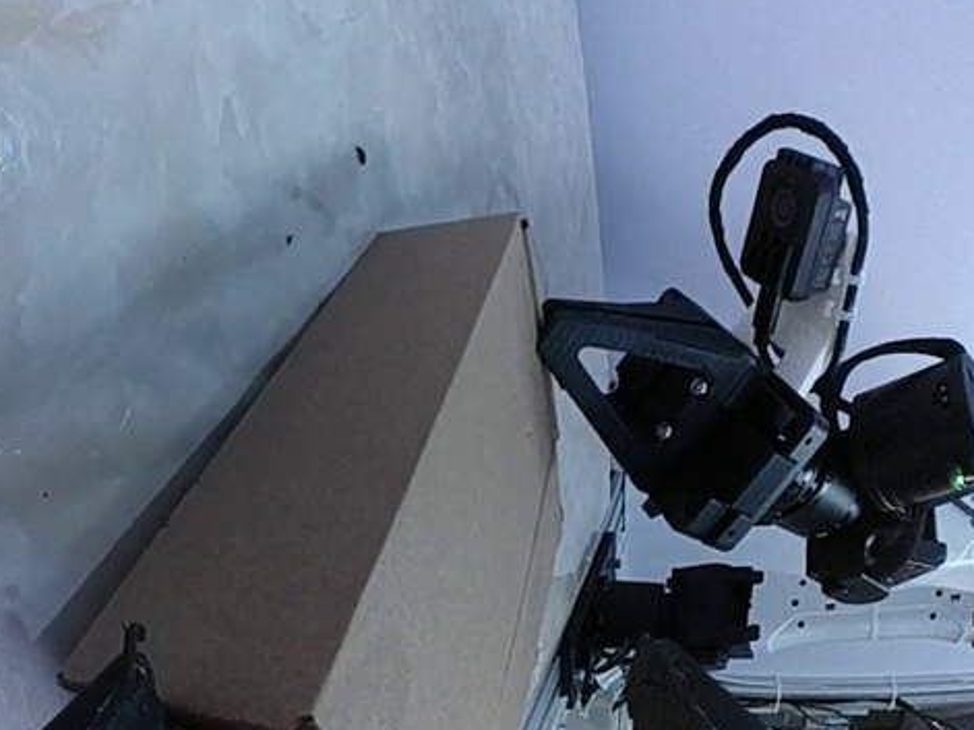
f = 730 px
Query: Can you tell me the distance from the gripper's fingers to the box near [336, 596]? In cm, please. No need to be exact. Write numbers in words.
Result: two centimetres
